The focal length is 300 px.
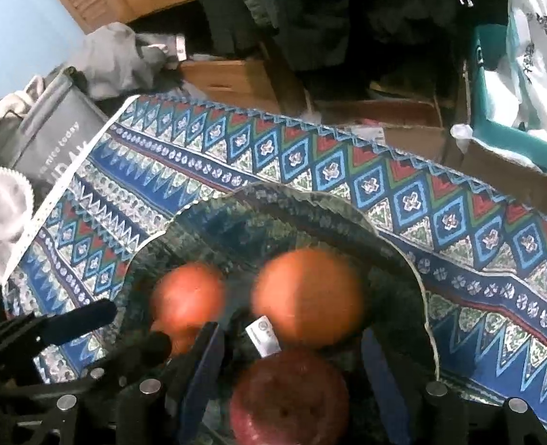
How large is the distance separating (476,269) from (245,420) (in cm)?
18.2

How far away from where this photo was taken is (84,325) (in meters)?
0.159

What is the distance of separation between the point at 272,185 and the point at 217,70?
63.0cm

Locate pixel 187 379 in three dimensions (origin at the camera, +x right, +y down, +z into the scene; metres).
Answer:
(-0.026, 0.045, 0.075)

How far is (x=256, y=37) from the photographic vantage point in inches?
18.30

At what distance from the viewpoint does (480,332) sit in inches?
5.58

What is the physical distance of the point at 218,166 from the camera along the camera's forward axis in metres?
0.304

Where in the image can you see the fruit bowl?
(418, 291)

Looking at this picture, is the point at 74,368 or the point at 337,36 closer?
the point at 74,368

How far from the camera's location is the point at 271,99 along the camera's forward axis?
2.404 ft

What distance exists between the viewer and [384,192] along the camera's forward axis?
22.3cm

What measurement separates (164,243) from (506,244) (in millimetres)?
274

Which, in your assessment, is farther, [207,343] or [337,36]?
[337,36]

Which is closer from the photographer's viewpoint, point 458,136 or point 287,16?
point 458,136

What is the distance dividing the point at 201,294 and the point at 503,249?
0.219 m

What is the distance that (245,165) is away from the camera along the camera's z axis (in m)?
0.292

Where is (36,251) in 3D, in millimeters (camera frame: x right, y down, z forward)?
(-366, 32, 349)

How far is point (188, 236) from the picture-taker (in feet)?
0.871
